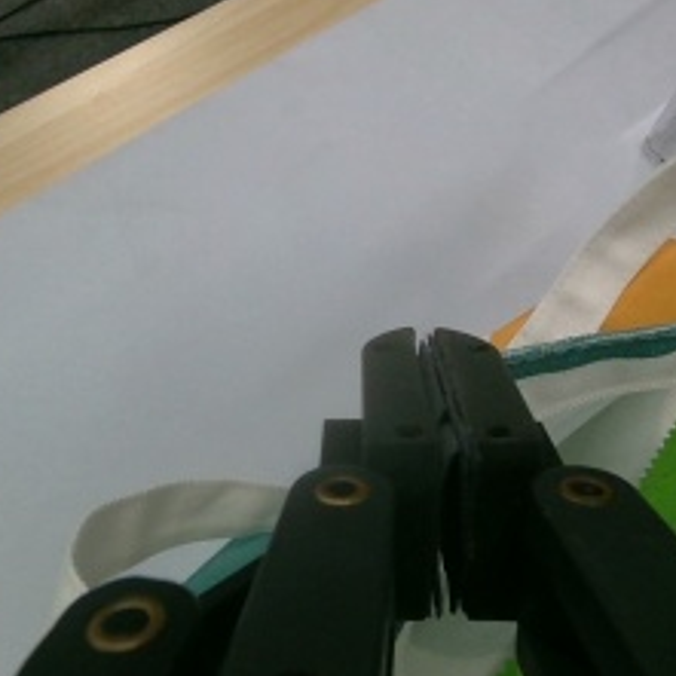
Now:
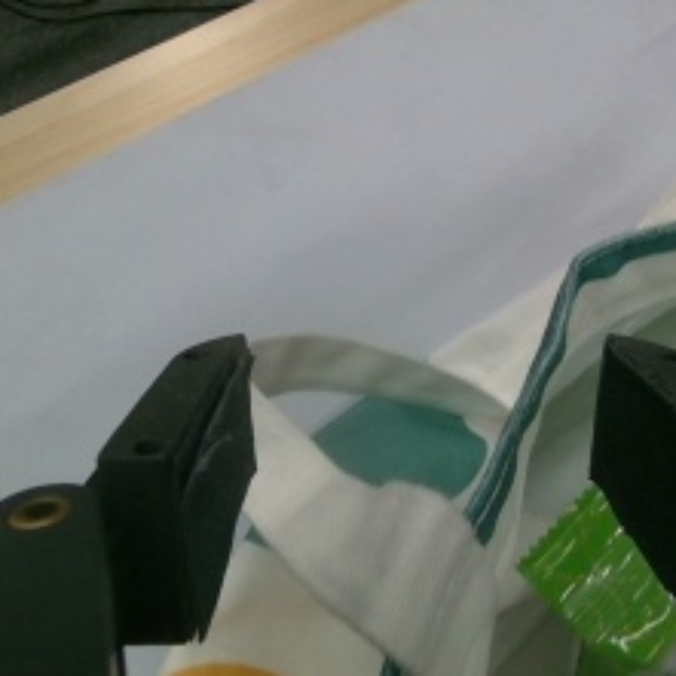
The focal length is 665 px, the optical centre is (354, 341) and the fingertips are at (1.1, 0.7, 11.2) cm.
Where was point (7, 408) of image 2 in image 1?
out of view
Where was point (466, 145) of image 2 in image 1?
[357, 205]
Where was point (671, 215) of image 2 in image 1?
[572, 294]
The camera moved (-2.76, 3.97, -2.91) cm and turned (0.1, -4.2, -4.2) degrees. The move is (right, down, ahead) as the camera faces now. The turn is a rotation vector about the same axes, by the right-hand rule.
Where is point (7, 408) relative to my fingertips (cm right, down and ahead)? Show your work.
In image 1: out of view, so can't triangulate
Depth ≈ 27.5 cm
Right of the camera ≈ -14.5 cm
Down from the camera ≈ 2.8 cm
Offset = (right, down, depth) - fingertips = (-14.5, 2.8, 27.5) - (1.1, 0.7, 11.2) = (-15.6, 2.1, 16.3) cm
Between the fingers? no
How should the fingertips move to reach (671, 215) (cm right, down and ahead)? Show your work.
In image 1: (572, 294)
Lens distortion: small
With the camera's turn undone = (572, 294) rotated by (-0.1, 4.2, 4.2) degrees = (630, 312)
Disparity in y = 312 - 215 = 97 px
Pixels from centre = 312 - 341 = -29 px
Depth = (focal length * move down - pixels from centre * move ahead) / disparity = (665 * 3.97 - (-29) * (-2.91)) / 97 = (2640.05 - 84.39) / 97 = 2555.66 / 97 = 26.3 cm
Right of the camera = (x - centre x) * depth / focal length = (671 - 354) * 26.3 / 665 = 12.5 cm
Down from the camera = (y - centre y) * depth / focal length = (215 - 341) * 26.3 / 665 = -5.0 cm
Offset = (right, down, depth) - fingertips = (12.5, -5.0, 26.3) - (1.1, 0.7, 11.2) = (11.4, -5.7, 15.1) cm
Between the fingers? no
